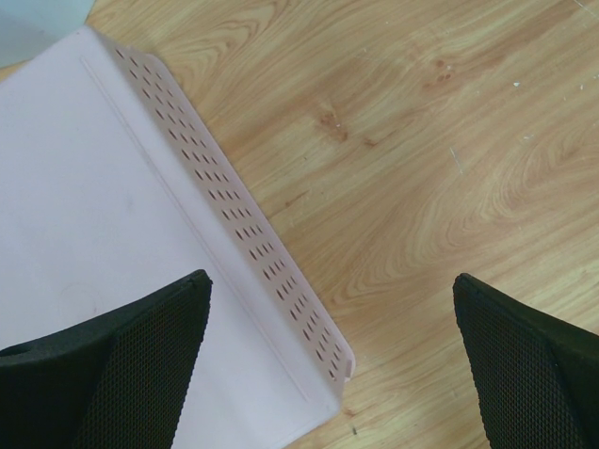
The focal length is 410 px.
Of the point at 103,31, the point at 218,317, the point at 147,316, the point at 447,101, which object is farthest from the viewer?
the point at 103,31

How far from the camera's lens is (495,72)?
0.946 ft

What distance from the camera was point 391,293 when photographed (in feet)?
1.00

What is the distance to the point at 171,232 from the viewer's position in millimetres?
235

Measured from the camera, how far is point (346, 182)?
0.30m

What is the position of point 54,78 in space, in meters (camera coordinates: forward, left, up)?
(0.241, 0.139, 0.083)

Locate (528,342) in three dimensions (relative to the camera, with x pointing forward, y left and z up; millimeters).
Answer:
(88, -52, -27)

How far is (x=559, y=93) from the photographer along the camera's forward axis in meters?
0.28

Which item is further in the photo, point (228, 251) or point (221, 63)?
point (221, 63)

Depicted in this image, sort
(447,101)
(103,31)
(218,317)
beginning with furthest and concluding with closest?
(103,31), (447,101), (218,317)

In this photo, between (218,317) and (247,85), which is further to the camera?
(247,85)

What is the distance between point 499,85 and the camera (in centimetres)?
28.8

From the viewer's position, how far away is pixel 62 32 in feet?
1.03

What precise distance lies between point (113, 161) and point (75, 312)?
9.0 centimetres

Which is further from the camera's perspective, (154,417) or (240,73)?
(240,73)

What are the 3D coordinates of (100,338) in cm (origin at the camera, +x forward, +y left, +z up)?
(8.7, 4.1, -2.4)

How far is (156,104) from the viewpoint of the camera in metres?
0.26

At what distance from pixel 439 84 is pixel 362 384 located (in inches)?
9.22

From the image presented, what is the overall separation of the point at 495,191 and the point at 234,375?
0.22 m

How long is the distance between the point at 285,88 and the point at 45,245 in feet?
0.62

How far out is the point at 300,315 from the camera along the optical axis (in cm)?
26.2

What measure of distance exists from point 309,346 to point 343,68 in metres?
0.20

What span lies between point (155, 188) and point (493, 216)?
23.2 cm
